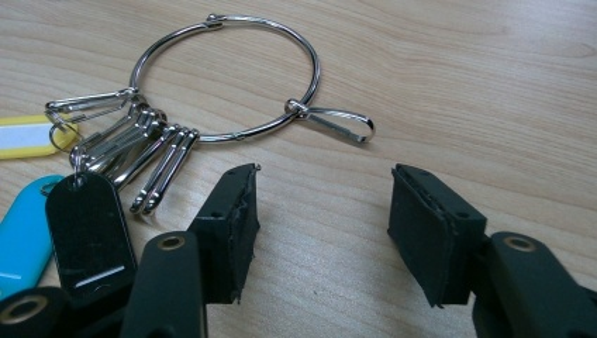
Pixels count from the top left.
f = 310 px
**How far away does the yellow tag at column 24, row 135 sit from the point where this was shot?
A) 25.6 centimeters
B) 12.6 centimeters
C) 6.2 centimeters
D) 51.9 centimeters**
B

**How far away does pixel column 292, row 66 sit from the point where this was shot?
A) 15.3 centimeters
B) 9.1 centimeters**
A

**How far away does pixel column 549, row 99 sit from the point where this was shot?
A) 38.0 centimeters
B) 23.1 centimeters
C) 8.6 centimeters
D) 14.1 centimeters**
D

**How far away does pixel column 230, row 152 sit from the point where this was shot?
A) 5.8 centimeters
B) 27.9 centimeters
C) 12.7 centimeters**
C

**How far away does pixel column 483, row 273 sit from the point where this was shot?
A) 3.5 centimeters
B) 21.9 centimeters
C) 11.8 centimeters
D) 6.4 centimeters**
D

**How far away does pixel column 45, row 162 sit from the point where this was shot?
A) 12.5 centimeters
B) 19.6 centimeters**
A

